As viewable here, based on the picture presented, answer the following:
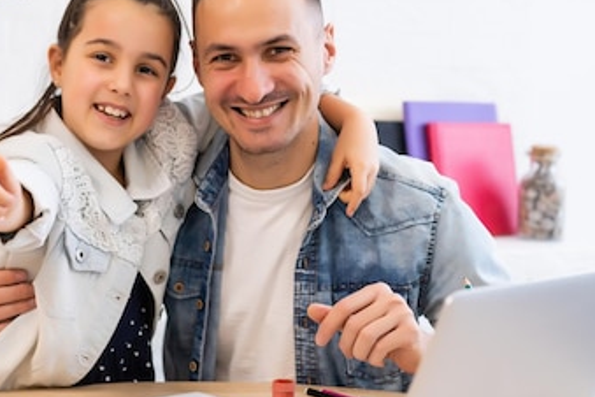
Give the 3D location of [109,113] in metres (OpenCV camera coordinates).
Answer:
(-0.26, -0.12, 1.86)

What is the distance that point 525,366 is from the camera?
1233 millimetres

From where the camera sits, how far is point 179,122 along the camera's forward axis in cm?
200

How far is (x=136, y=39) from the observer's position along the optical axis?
1884 mm

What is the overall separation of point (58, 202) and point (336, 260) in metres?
0.41

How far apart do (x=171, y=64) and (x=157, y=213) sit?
0.72 feet

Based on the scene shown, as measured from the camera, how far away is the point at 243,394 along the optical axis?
1.72 m

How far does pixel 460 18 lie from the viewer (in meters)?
3.41

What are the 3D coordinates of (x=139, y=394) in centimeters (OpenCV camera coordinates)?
(-20, 24, 171)

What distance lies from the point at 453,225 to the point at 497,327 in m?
0.81

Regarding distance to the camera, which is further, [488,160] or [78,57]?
[488,160]

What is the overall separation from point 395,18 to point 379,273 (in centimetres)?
152

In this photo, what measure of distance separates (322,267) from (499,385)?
725 mm

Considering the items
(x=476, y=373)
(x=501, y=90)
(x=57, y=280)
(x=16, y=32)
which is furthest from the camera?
(x=501, y=90)

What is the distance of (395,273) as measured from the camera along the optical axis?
6.33ft

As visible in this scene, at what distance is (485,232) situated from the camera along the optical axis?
2027 millimetres

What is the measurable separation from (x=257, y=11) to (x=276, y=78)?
0.10 metres

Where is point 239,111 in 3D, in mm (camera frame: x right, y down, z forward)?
(-81, -121, 1903)

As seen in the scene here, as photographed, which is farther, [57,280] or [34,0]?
[34,0]

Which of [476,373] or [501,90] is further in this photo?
[501,90]

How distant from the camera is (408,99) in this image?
336cm

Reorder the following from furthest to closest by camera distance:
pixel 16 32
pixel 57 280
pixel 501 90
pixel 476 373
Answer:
pixel 501 90 > pixel 16 32 > pixel 57 280 > pixel 476 373

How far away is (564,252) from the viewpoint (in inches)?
127
